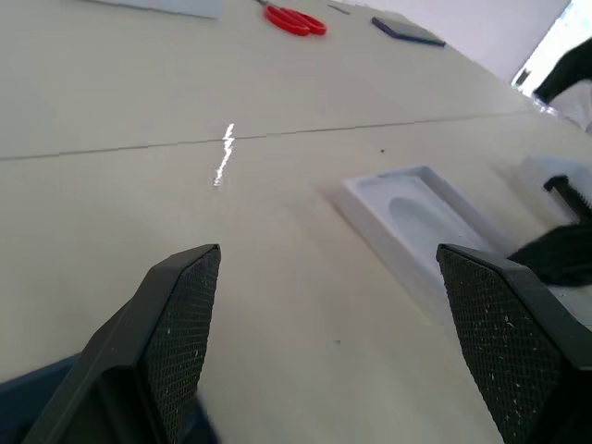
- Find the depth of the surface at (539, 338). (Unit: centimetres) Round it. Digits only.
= 6
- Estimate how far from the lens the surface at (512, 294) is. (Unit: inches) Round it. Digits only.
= 3
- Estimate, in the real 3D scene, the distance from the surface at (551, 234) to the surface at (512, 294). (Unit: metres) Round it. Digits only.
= 0.18
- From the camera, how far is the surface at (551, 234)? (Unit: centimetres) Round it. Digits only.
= 21
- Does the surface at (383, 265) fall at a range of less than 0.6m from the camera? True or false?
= True
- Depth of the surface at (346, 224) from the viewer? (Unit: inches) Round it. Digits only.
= 9
